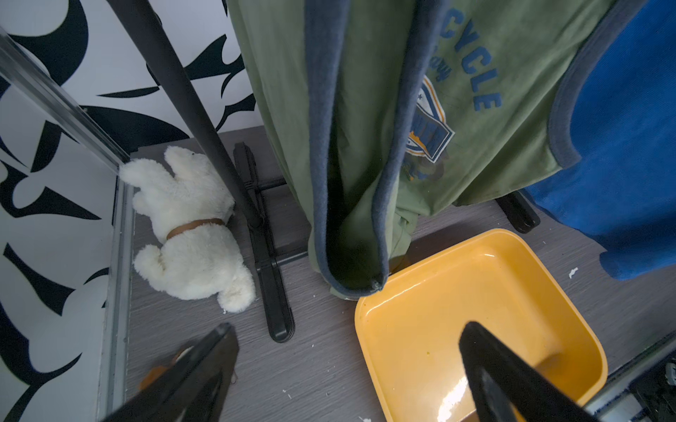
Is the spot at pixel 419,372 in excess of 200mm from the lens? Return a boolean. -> True
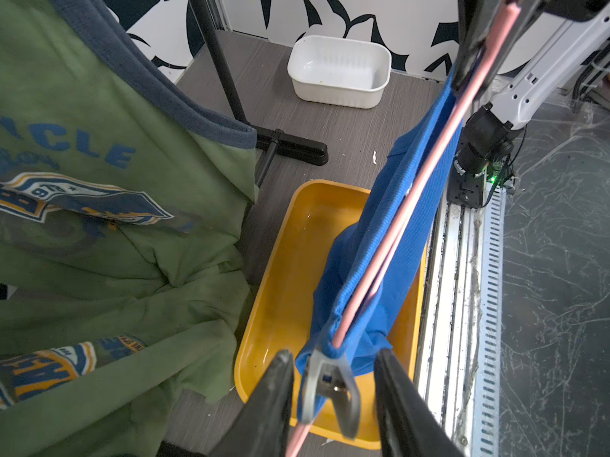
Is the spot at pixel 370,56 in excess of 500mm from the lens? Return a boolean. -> True
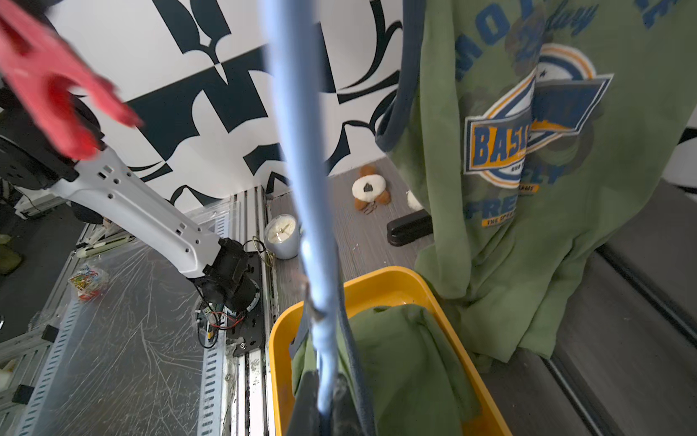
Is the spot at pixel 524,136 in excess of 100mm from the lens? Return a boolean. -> True
